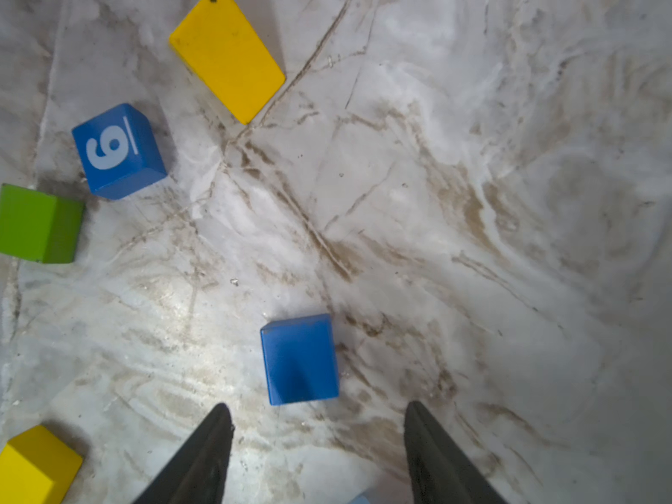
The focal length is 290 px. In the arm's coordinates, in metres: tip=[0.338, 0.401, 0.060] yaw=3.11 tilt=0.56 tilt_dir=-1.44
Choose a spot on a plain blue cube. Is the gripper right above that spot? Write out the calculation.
Plain blue cube: at (298, 359)
Going straight down, the gripper lands at: (321, 390)
Error right in the image ~ -0.009 m
Error up in the image ~ 0.011 m
Image right, in the arm's axes = (cos(yaw), sin(yaw)) = (cos(3.11), sin(3.11)) = (-1.000, 0.032)
Image up, in the arm's axes = (-sin(yaw), cos(yaw)) = (-0.032, -1.000)
Move = error right * image right + error up * image up = -0.009 * (-1.000, 0.032) + 0.011 * (-0.032, -1.000) = (0.009, -0.011) m
Target = tip + move = (0.338, 0.401) + (0.009, -0.011) = (0.347, 0.390) m
Length of the move = sqrt(0.009**2 + (-0.011)**2) = 0.014 m
Lined up (within 0.02 m)? 0.014 < 0.02, so yes
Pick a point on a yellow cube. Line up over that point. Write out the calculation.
Yellow cube: at (28, 470)
Going straight down, the gripper lands at: (321, 390)
Error right in the image ~ -0.131 m
Error up in the image ~ -0.037 m
Image right, in the arm's axes = (cos(yaw), sin(yaw)) = (cos(3.11), sin(3.11)) = (-1.000, 0.032)
Image up, in the arm's axes = (-sin(yaw), cos(yaw)) = (-0.032, -1.000)
Move = error right * image right + error up * image up = -0.131 * (-1.000, 0.032) + (-0.037) * (-0.032, -1.000) = (0.132, 0.033) m
Target = tip + move = (0.338, 0.401) + (0.132, 0.033) = (0.470, 0.434) m
Length of the move = sqrt(0.132**2 + 0.033**2) = 0.136 m
Lined up before moving (within 0.02 m)? 0.136 >= 0.02, so no
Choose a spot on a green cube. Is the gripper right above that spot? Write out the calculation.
Green cube: at (35, 224)
Going straight down, the gripper lands at: (321, 390)
Error right in the image ~ -0.130 m
Error up in the image ~ 0.066 m
Image right, in the arm's axes = (cos(yaw), sin(yaw)) = (cos(3.11), sin(3.11)) = (-1.000, 0.032)
Image up, in the arm's axes = (-sin(yaw), cos(yaw)) = (-0.032, -1.000)
Move = error right * image right + error up * image up = -0.130 * (-1.000, 0.032) + 0.066 * (-0.032, -1.000) = (0.128, -0.070) m
Target = tip + move = (0.338, 0.401) + (0.128, -0.070) = (0.466, 0.331) m
Length of the move = sqrt(0.128**2 + (-0.070)**2) = 0.146 m
Lined up (within 0.02 m)? 0.146 >= 0.02, so no
